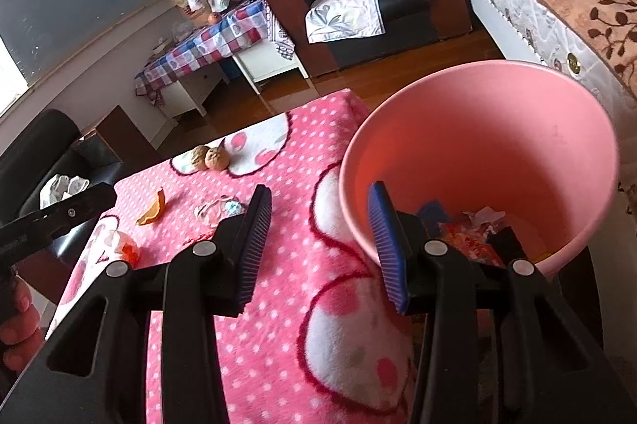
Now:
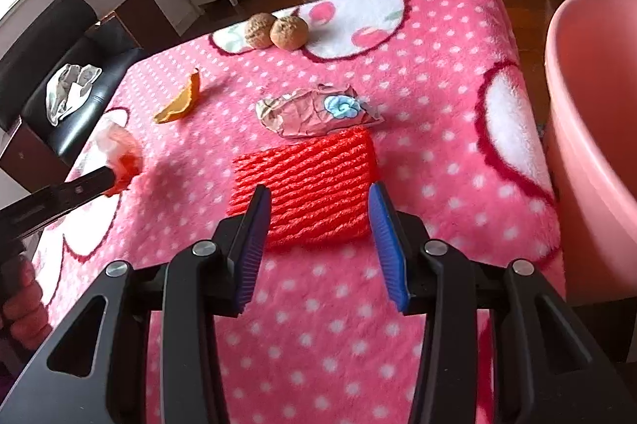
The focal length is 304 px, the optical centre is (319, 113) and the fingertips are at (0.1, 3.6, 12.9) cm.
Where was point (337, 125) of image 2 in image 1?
[229, 219]
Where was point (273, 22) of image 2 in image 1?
[206, 152]
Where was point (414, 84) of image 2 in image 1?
[284, 186]
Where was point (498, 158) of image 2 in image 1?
[315, 227]
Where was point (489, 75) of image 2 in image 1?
[322, 175]
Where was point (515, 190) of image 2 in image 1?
[320, 244]
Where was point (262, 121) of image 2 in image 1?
[199, 219]
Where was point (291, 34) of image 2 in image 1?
[217, 160]
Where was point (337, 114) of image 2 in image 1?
[231, 212]
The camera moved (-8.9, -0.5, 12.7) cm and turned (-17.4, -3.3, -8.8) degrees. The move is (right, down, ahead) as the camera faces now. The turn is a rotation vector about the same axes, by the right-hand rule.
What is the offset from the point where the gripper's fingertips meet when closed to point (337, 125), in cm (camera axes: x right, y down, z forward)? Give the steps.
In image 1: (229, 219)
Lens distortion: too large to triangulate
Estimated depth ≈ 18.1 cm
Right of the camera = (x − centre x) × depth ÷ focal length = (337 − 319) × 18.1 ÷ 304 = 1.1 cm
Down from the camera = (y − centre y) × depth ÷ focal length = (125 − 113) × 18.1 ÷ 304 = 0.7 cm
From the fingertips = (right, down, depth) − fingertips = (1.1, 0.7, 18.1) − (0.1, 3.6, 12.9) = (1.0, -2.9, 5.2) cm
Would closing now pinch that exact spot? no
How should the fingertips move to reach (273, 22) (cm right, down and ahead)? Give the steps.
In image 1: (206, 152)
Lens distortion: too large to triangulate
Estimated depth ≈ 29.1 cm
Right of the camera ≈ -4.5 cm
Down from the camera ≈ -9.1 cm
From the fingertips = (right, down, depth) − fingertips = (-4.5, -9.1, 29.1) − (0.1, 3.6, 12.9) = (-4.6, -12.7, 16.2) cm
Would closing now pinch that exact spot? no
